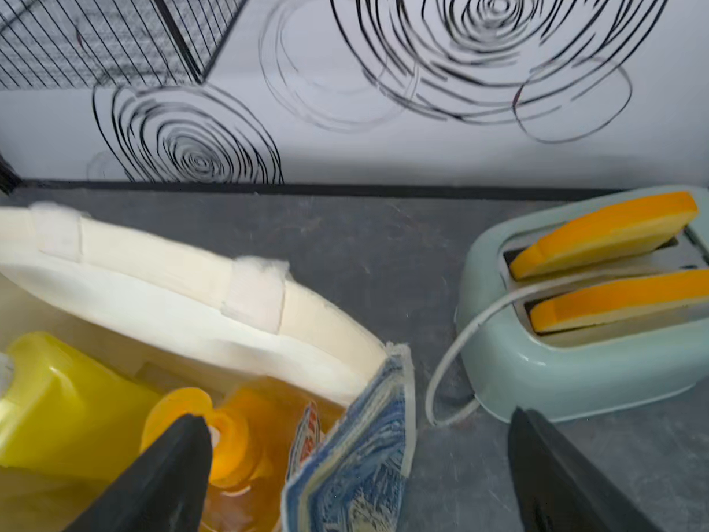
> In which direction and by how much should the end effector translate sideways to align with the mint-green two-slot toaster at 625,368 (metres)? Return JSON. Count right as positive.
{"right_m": 0.182}
